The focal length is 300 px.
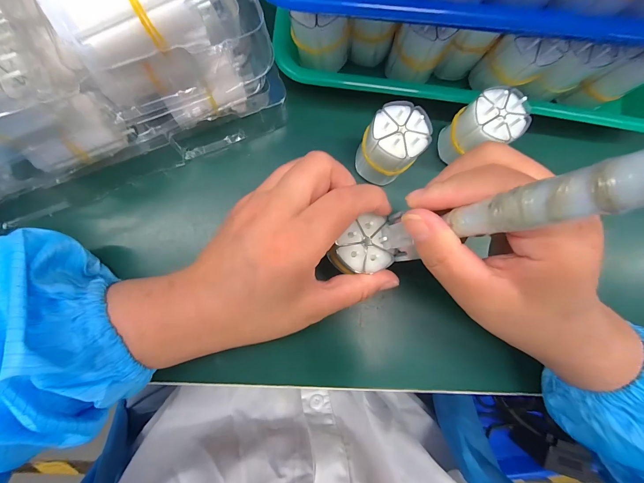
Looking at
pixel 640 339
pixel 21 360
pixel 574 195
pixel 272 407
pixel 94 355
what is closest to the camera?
pixel 574 195

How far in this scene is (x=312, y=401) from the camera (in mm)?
289

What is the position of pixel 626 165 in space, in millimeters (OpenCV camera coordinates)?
(87, -22, 85)

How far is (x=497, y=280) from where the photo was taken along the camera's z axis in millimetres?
143

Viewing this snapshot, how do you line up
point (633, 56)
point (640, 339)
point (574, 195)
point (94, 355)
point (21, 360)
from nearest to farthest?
1. point (574, 195)
2. point (21, 360)
3. point (94, 355)
4. point (640, 339)
5. point (633, 56)

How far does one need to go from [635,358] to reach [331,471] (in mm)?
198

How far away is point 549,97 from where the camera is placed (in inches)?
10.18

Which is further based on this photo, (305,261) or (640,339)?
(640,339)

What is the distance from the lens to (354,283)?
0.600 ft

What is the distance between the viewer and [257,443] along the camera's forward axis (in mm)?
228

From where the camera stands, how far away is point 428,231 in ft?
0.480

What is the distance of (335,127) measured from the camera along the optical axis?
0.886ft

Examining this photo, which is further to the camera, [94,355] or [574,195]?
[94,355]

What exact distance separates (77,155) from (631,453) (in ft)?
1.266

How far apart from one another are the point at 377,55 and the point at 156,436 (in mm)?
376

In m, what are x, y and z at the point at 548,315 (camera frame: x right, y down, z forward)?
(0.106, 0.035, 0.140)

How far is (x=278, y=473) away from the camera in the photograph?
20.4 cm

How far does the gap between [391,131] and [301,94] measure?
0.316ft

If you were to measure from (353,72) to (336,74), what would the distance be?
1.6 centimetres

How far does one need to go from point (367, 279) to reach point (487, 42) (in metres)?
0.197

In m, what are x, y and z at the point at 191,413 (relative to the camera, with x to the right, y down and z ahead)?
(-0.123, 0.163, 0.283)

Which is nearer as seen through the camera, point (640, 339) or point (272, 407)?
point (640, 339)

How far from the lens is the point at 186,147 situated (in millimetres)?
229
